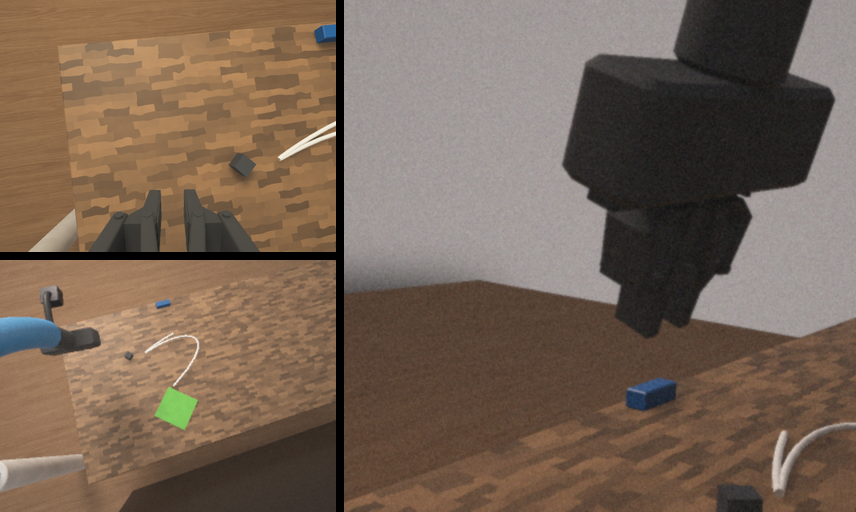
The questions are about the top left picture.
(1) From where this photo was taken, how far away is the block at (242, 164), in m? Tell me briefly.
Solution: The block at (242, 164) is at a depth of 0.261 m.
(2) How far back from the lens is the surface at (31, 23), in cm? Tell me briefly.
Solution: From the viewpoint of this photo, the surface at (31, 23) is 103.1 cm away.
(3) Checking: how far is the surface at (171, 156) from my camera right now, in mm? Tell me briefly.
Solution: The camera sees the surface at (171, 156) at a depth of 275 mm.
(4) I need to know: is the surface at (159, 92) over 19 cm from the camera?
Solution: Yes.
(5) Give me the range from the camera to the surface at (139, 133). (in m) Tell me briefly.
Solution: The range from the camera to the surface at (139, 133) is 0.273 m.
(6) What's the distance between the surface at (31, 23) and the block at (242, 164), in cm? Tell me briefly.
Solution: The block at (242, 164) lies at a distance from the surface at (31, 23) of about 121.9 cm.
